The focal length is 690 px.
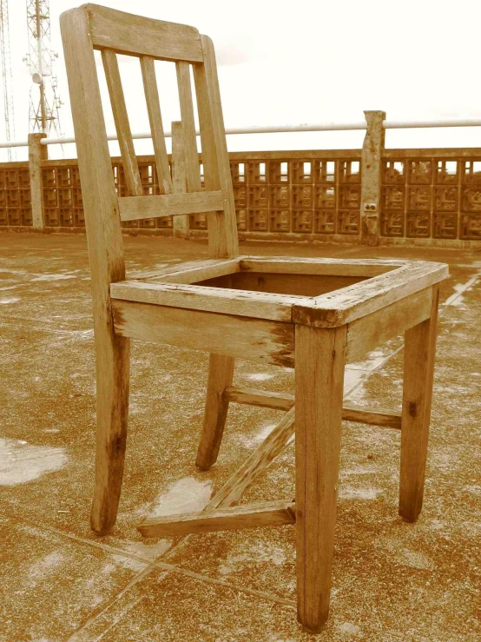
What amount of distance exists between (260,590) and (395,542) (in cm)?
33

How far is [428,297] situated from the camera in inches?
53.7

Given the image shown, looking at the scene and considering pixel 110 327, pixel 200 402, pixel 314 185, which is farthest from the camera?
pixel 314 185

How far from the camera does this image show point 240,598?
47.4 inches

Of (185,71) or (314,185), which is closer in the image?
(185,71)

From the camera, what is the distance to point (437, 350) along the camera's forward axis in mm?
2920

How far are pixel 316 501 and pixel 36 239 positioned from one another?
7.51 metres

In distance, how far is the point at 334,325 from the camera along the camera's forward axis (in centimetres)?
100

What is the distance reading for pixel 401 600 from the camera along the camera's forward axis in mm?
1201

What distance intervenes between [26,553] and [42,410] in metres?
0.89

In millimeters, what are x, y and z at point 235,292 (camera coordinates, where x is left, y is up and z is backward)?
(8, 48, -1166)

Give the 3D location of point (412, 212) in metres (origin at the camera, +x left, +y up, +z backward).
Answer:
(-1.57, 0.99, -6.30)

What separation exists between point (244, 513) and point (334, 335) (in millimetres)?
392

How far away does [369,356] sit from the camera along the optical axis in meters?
2.87

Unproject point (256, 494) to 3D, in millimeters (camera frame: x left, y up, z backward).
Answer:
(-38, -406, -1615)

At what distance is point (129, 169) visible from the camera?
1362mm

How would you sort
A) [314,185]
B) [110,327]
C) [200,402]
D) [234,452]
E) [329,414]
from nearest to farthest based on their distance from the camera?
[329,414] → [110,327] → [234,452] → [200,402] → [314,185]

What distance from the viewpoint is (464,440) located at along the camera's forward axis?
1.92 meters

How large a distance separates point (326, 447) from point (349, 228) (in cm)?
575

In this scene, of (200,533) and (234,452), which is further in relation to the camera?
(234,452)

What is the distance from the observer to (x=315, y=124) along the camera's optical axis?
659 cm

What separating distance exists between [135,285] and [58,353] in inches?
69.7
